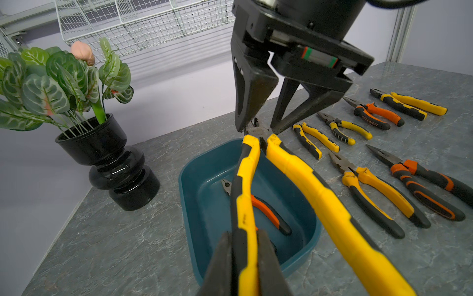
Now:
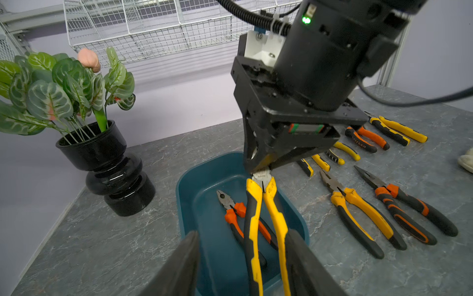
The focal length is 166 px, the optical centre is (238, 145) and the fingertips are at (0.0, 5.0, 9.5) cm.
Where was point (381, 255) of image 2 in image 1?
[401, 234]
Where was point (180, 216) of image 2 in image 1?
[184, 206]
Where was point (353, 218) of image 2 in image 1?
[368, 198]
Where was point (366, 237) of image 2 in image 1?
[384, 217]
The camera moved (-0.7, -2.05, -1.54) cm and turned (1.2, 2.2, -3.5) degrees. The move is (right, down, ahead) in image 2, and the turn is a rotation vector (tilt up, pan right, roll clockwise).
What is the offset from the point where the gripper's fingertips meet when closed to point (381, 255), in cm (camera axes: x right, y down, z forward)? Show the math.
Match in image 1: (401, 234)
Lens distortion: small, but non-square pixels can throw off triangulation
Depth by eye ~ 23.5 cm
Right of the camera ~ 20.2 cm
Down from the camera ~ 14.5 cm
Offset = (right, down, depth) - fingertips = (20.2, 14.5, 23.5) - (0.0, 5.0, 9.5) = (20.2, 9.5, 14.0) cm
Between the fingers? no
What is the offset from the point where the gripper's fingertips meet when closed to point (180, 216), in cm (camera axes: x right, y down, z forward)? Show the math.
Match in image 1: (184, 206)
Lens distortion: small, but non-square pixels can throw off triangulation
Depth by eye ~ 26.9 cm
Right of the camera ~ -9.4 cm
Down from the camera ~ 10.7 cm
Offset = (right, down, depth) - fingertips = (-9.4, 10.7, 26.9) - (0.0, 5.0, 9.5) = (-9.4, 5.7, 17.4) cm
Between the fingers? no
